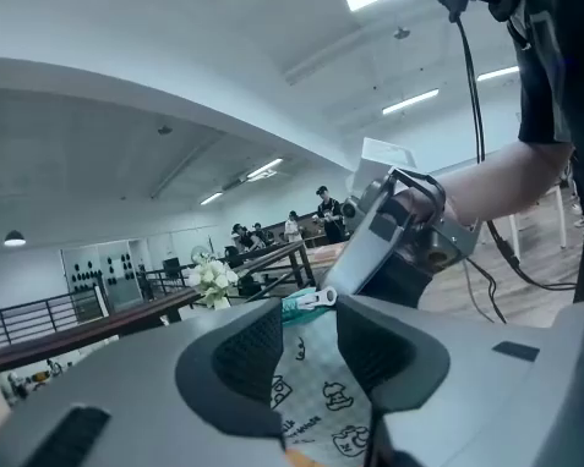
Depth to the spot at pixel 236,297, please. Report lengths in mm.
I'd say 2658mm.
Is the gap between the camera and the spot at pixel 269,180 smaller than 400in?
yep
